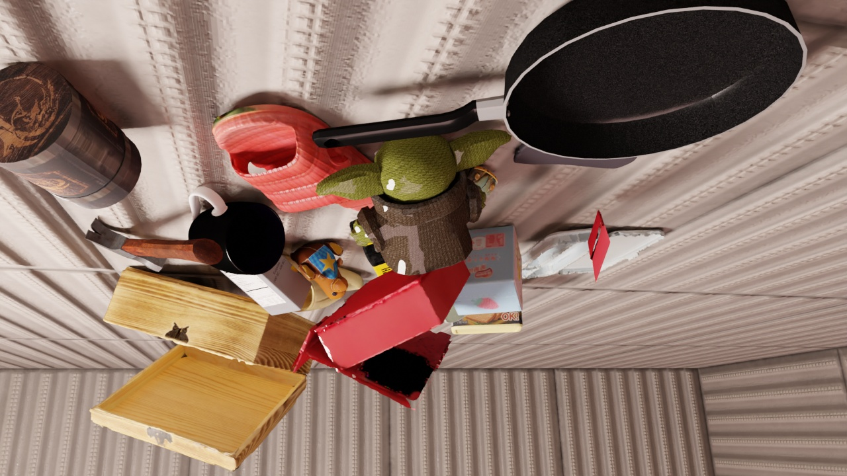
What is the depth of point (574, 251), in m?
0.913
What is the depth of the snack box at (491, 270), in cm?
83.7
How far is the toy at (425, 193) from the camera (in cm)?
58.1
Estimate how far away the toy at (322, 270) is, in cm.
89.1
